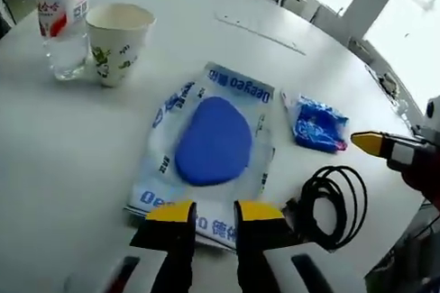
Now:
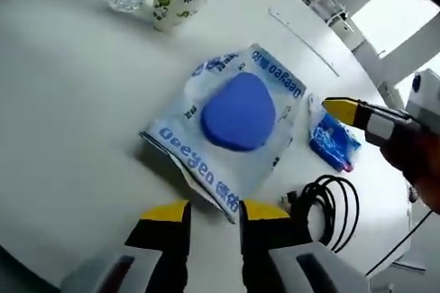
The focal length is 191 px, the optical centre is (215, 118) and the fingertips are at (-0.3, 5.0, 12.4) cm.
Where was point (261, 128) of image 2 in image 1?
[239, 150]
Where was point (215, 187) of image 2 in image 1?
[211, 229]
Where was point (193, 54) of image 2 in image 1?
[149, 100]
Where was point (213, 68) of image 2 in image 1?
[173, 108]
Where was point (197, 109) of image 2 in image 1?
[169, 159]
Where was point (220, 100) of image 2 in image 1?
[190, 139]
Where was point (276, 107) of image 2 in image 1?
[249, 121]
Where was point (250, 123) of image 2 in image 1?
[226, 150]
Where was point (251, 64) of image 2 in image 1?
[210, 86]
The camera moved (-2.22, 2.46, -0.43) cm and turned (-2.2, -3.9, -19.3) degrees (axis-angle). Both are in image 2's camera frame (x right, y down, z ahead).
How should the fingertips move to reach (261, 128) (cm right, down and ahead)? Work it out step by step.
Same point in image 1: (239, 150)
Lens distortion: small
With the camera's turn undone = (239, 150) rotated by (2.2, 3.9, 19.3) degrees = (241, 151)
Parallax in y = 151 - 128 = 23 px
Pixels from centre = 151 - 118 = 33 px
Depth = (focal length · move down - pixels from centre · move ahead) / parallax = (191 · 2.46 - 33 · (-0.43)) / 23 = (469.86 - (-14.19)) / 23 = 484.05 / 23 = 21.0 cm
Right of the camera = (x - centre x) · depth / focal length = (261 - 215) · 21.0 / 191 = 5.1 cm
Down from the camera = (y - centre y) · depth / focal length = (128 - 118) · 21.0 / 191 = 1.1 cm
Offset = (right, down, depth) - fingertips = (5.1, 1.1, 21.0) - (-0.3, 5.0, 12.4) = (5.4, -3.9, 8.6) cm
If I closed now, would that point be between the fingertips? no
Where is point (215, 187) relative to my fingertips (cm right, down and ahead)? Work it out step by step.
Same point in image 1: (211, 229)
Lens distortion: too large to triangulate
Depth by eye ≈ 14.0 cm
Right of the camera ≈ 0.0 cm
Down from the camera ≈ 5.4 cm
Offset = (right, down, depth) - fingertips = (0.0, 5.4, 14.0) - (-0.3, 5.0, 12.4) = (0.3, 0.4, 1.6) cm
If I closed now, would that point be between the fingertips? no
